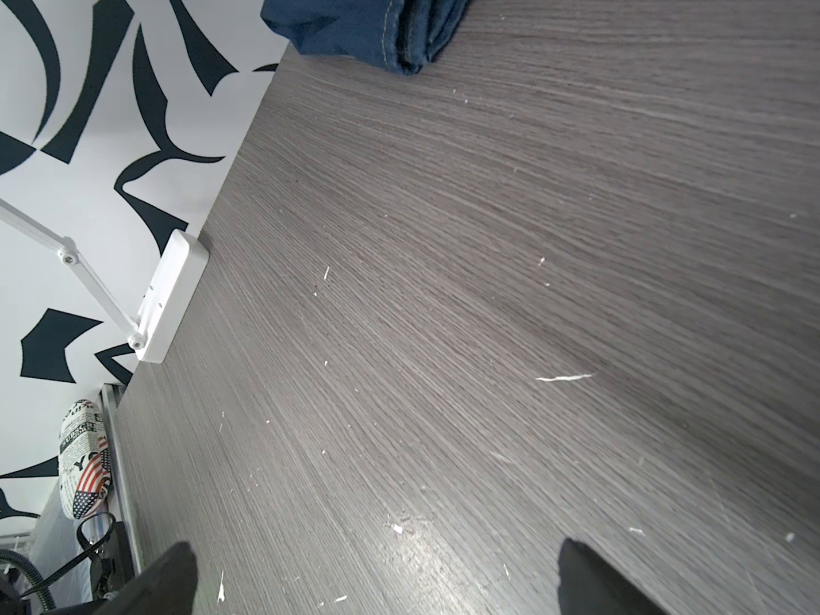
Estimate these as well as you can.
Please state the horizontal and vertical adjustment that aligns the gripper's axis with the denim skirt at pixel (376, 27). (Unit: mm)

left: 8, up: 150

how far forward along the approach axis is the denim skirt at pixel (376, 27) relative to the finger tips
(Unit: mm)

274

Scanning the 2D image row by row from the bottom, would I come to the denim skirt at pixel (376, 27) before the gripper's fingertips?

no

